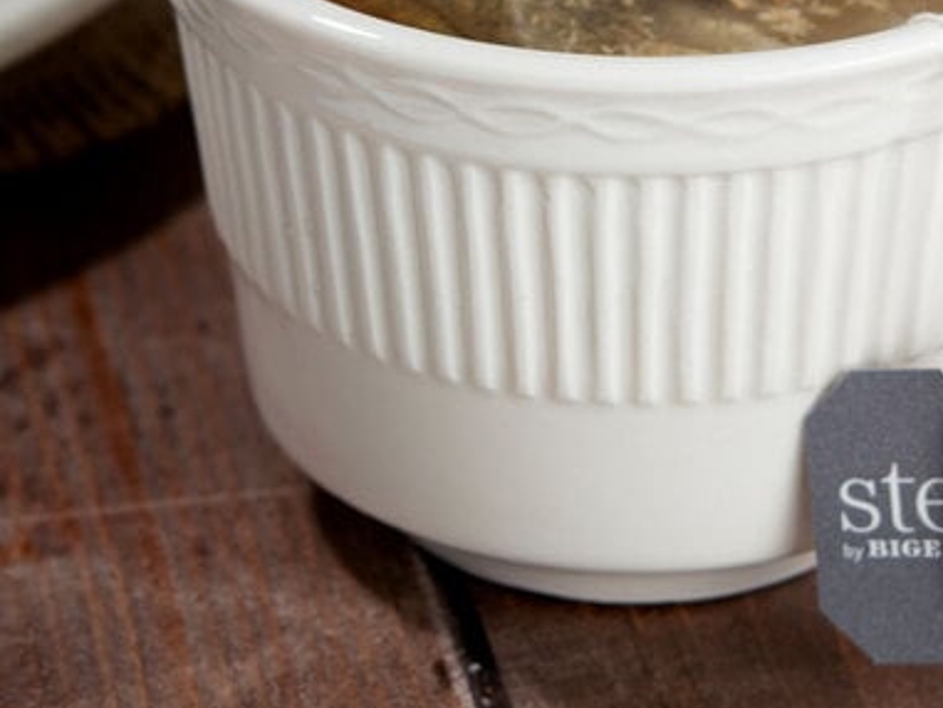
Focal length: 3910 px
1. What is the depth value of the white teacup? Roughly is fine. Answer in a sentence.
It's about 35 cm away.
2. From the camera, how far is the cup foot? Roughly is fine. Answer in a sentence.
It's 38 cm away.
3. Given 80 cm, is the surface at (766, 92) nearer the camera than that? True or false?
True
